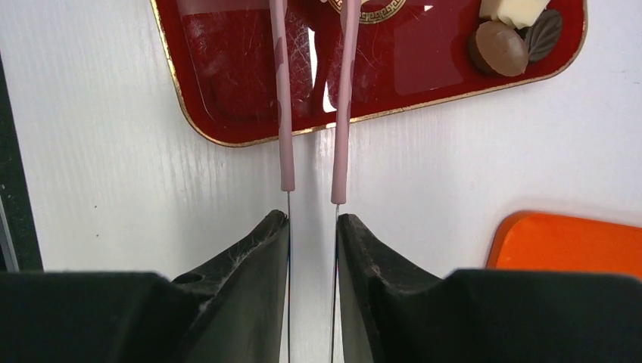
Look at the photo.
<question>With the camera turning leftward, would whatever is at the centre of the current view leave the shot later or earlier than the chocolate @ 498,49?</question>
<answer>later</answer>
<question>Would pushing the gold emblem @ 375,17 to the left, as seen from the camera, move it toward the chocolate @ 498,49?</question>
<answer>no</answer>
